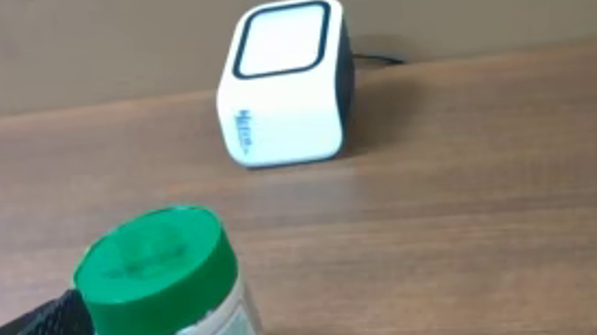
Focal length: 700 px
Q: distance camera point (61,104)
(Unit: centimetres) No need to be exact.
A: 76
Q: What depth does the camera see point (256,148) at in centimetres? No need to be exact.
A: 53
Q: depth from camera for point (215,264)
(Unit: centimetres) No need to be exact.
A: 31
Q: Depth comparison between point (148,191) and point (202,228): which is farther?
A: point (148,191)
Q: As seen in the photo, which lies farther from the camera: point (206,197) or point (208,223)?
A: point (206,197)
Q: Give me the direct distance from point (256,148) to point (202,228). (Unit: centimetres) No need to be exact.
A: 21
